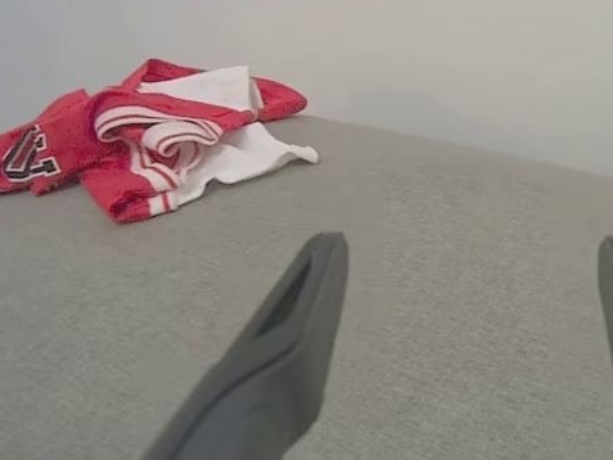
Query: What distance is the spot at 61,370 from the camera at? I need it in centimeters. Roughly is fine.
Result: 35 cm
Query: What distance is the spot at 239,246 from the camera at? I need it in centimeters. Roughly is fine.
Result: 41 cm
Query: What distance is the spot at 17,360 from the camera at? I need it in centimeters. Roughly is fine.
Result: 37 cm
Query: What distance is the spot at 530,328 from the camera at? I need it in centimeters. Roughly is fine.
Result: 30 cm
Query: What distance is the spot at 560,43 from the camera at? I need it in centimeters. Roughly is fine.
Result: 61 cm
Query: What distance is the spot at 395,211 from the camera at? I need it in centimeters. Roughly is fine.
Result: 42 cm
